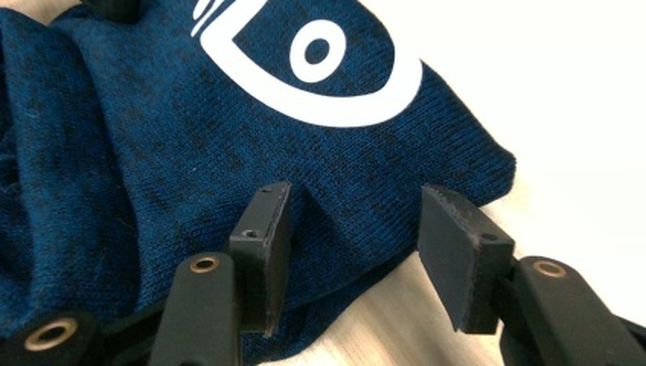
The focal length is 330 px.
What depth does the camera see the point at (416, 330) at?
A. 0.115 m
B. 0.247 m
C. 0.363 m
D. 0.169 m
A.

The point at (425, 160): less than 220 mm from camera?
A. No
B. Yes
B.

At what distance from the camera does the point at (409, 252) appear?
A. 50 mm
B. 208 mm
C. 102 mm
C.

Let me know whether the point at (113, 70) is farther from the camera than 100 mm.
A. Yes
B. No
A.

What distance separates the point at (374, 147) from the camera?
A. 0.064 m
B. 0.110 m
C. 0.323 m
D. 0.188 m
B.

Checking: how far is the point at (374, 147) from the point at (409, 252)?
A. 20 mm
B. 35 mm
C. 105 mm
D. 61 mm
B.

